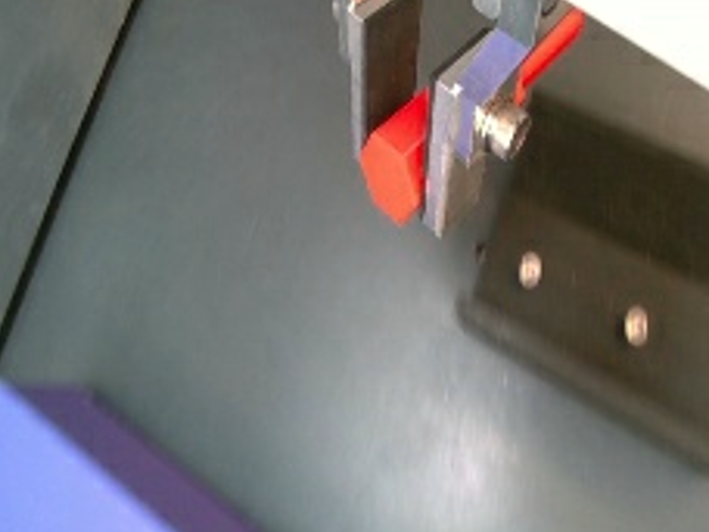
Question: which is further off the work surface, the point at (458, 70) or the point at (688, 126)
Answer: the point at (458, 70)

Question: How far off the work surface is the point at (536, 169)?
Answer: 0.7 inches

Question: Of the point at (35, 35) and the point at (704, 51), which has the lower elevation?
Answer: the point at (35, 35)

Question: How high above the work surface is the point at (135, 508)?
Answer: 2.1 inches

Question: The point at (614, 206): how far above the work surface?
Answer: 0.7 inches

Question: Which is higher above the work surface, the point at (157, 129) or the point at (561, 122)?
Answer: the point at (561, 122)

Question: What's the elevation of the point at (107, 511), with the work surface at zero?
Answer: 2.1 inches

